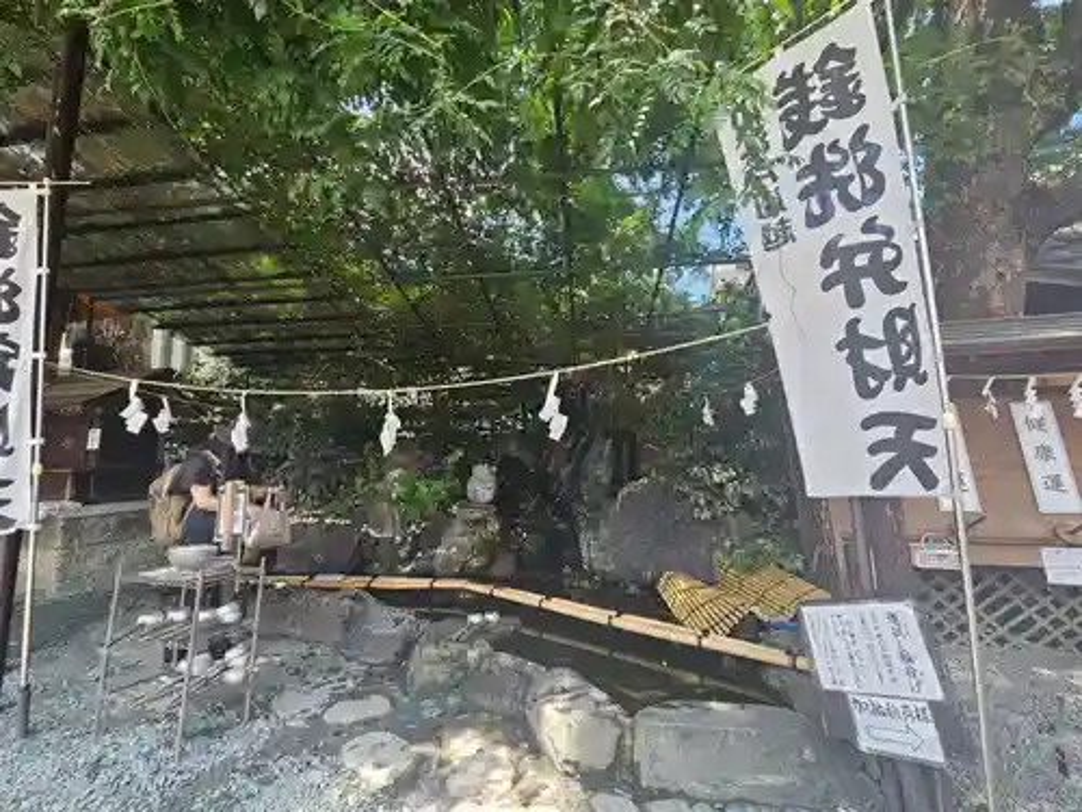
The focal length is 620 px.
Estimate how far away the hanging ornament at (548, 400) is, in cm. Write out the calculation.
Opposite edges: (558, 372), (542, 421)
Physical size ≈ 36.2 cm
Size in the image = sqrt((558 - 542)^2 + (421 - 372)^2) = 52 px
Distance = focal length * physical size / size in the image = 620 * 36.2 / 52 = 431.6 cm
